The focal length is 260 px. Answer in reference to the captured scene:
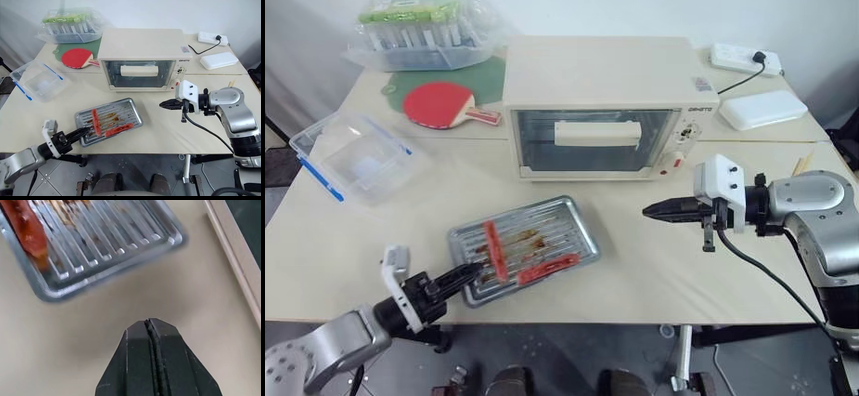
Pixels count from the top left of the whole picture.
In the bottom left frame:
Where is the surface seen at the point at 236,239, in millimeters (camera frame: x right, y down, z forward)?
(105, -58, 251)

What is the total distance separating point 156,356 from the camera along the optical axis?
0.07 m

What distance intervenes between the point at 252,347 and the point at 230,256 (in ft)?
0.30

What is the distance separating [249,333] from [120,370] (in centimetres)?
22.2

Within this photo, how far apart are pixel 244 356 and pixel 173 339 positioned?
0.19 metres

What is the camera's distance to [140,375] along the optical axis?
6.5cm

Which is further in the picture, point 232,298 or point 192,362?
point 232,298

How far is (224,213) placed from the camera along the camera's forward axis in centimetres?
25.9

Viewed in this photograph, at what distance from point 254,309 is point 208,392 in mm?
199

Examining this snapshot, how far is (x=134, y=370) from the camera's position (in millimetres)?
66

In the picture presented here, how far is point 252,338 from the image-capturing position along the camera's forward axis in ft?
0.82

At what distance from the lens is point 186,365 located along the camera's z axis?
6.8 centimetres

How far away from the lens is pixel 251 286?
0.784 ft

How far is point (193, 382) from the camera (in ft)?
0.21

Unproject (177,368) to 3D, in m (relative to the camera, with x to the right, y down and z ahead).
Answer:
(0.012, 0.019, 0.066)
